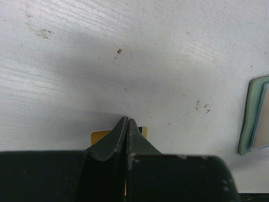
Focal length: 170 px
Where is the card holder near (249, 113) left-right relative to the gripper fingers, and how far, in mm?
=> right: 138 mm
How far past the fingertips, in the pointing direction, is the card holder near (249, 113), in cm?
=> ~3.0 cm
